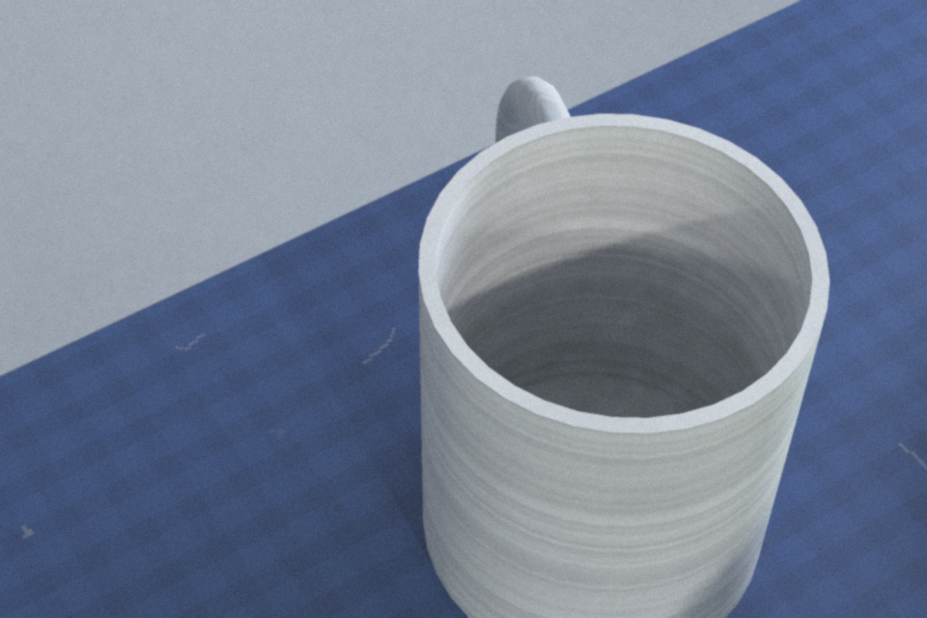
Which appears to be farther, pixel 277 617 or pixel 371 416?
pixel 371 416

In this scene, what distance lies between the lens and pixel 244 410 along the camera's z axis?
40.3cm

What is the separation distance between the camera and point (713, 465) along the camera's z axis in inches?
12.23

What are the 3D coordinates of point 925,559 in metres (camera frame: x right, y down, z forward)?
(0.098, 0.053, 0.381)

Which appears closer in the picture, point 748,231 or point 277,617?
point 748,231

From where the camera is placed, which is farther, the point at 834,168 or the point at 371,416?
the point at 834,168

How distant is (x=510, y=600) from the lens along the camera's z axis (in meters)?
0.353

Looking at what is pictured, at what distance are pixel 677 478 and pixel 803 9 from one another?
0.698ft

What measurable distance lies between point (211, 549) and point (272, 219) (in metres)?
1.086

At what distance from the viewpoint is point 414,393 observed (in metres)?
0.406

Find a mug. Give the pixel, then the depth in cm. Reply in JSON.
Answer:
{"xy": [611, 325], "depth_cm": 38.8}

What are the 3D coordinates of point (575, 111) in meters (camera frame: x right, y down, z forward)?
(0.029, -0.050, 0.460)

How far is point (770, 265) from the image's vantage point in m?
0.342

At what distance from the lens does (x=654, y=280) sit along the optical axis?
37.3 cm

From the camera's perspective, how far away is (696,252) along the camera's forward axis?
1.181 feet

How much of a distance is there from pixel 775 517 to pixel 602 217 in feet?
0.259

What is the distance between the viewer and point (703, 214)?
0.351 meters

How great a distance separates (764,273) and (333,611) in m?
0.112
